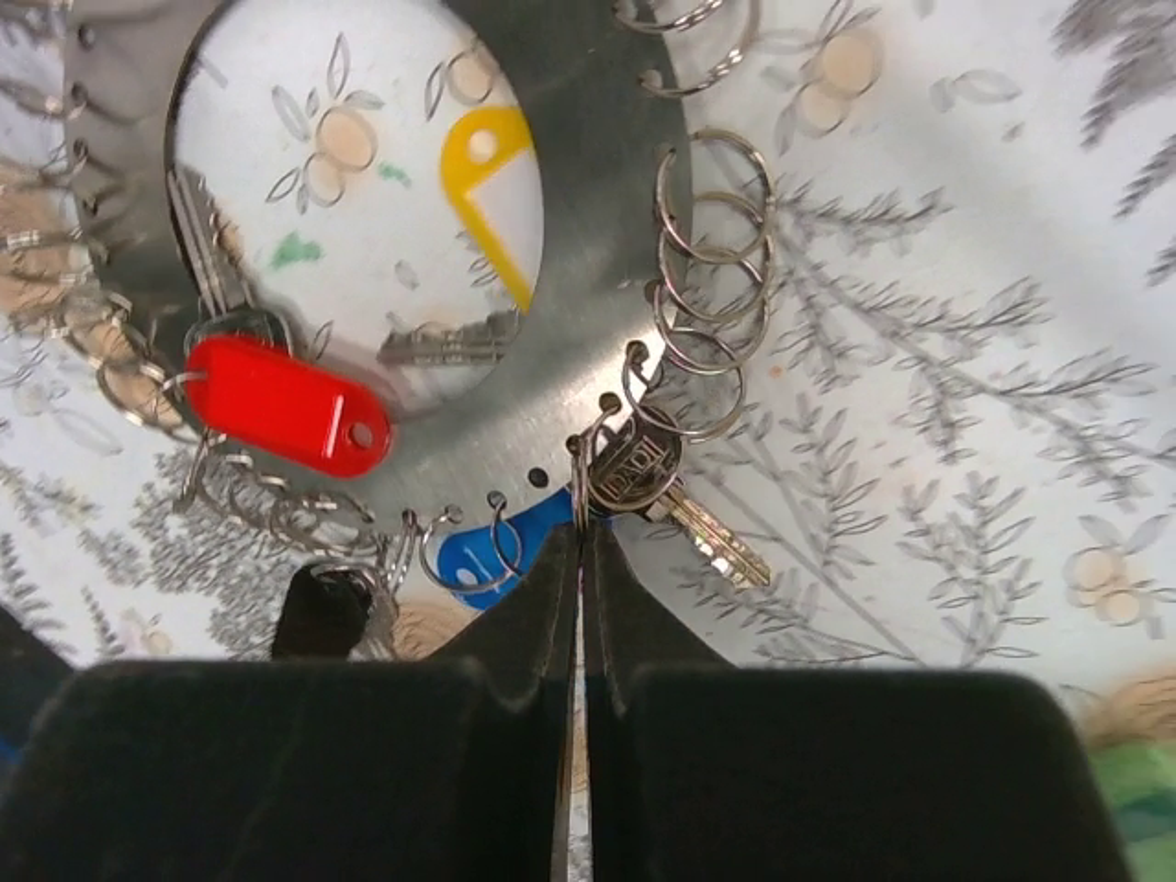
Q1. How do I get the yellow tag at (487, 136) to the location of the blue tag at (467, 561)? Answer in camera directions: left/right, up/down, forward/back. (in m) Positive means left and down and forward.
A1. [+0.010, +0.085, +0.036]

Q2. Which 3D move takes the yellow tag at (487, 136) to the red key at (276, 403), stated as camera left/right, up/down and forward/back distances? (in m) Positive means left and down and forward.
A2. [+0.049, +0.049, +0.021]

